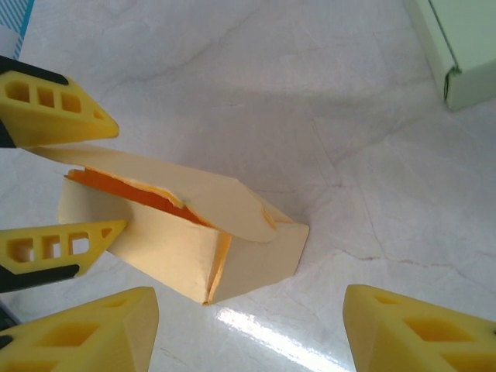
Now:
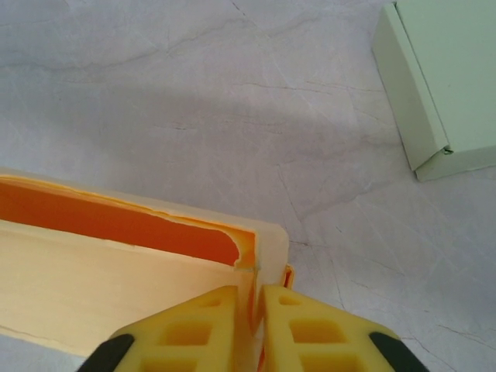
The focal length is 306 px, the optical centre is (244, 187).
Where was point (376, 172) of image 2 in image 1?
[405, 110]
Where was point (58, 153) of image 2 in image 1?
[153, 140]
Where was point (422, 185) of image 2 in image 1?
[457, 114]
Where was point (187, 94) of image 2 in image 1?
[236, 74]
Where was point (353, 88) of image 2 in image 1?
[379, 33]
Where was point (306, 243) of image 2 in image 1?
[340, 185]
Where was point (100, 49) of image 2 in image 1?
[172, 55]
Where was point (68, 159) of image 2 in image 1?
[159, 144]
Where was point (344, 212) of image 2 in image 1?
[374, 153]
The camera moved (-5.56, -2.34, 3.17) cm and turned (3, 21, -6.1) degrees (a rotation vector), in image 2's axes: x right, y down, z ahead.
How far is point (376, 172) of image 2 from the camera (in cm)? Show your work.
Same point in image 1: (405, 110)
Lens distortion: small
Without the rotation = (405, 110) rotated by (-3, -21, 6.1) degrees = (285, 144)
Parallax in x = 285 - 376 = -91 px
Pixels from centre = 285 - 244 = 41 px
Depth = (focal length * move right - pixels from centre * move ahead) / parallax = (306 * (-5.56) - 41 * 3.17) / (-91) = (-1701.36 - 129.97) / (-91) = -1831.33 / (-91) = 20.1 cm
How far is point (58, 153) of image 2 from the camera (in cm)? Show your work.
Same point in image 1: (153, 140)
Lens distortion: small
Without the rotation = (153, 140) rotated by (-3, -21, 6.1) degrees = (17, 131)
Parallax in x = 17 - 58 = -41 px
Pixels from centre = 17 - 244 = -227 px
Depth = (focal length * move right - pixels from centre * move ahead) / parallax = (306 * (-5.56) - (-227) * 3.17) / (-41) = (-1701.36 - (-719.59)) / (-41) = -981.77 / (-41) = 23.9 cm
